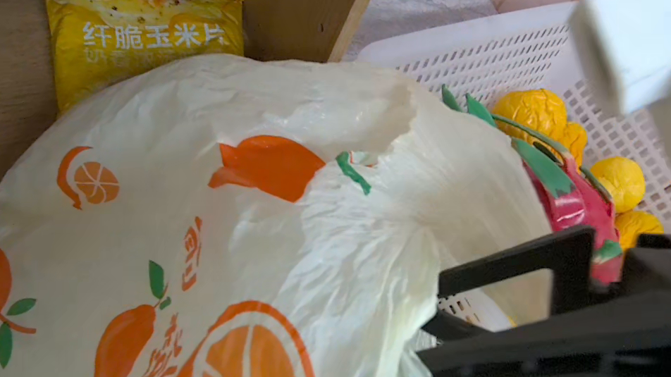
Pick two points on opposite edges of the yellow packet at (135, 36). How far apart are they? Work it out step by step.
Actual span ≈ 12.3 cm
Edge pixels: (52, 47), (242, 24)
Apparent span = √((242 − 52)² + (47 − 24)²) = 191 px
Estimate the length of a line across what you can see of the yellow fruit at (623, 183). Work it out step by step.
Actual span ≈ 4.9 cm
Edge pixels: (608, 159), (637, 204)
Apparent span = √((637 − 608)² + (204 − 159)²) = 54 px
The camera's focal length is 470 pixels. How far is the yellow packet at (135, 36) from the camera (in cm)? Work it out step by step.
Depth = focal length × actual span ÷ apparent span = 470 × 12.3 ÷ 191 = 30.3 cm
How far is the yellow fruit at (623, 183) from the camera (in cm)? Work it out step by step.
Depth = focal length × actual span ÷ apparent span = 470 × 4.9 ÷ 54 = 42.6 cm
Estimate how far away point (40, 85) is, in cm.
30.1
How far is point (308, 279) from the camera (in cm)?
12.8
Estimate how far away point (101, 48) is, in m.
0.307
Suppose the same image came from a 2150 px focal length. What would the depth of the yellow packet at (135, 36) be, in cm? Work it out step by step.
Depth = focal length × actual span ÷ apparent span = 2150 × 12.3 ÷ 191 = 138.5 cm
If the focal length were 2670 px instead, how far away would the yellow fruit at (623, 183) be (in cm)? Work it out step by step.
Depth = focal length × actual span ÷ apparent span = 2670 × 4.9 ÷ 54 = 242.3 cm
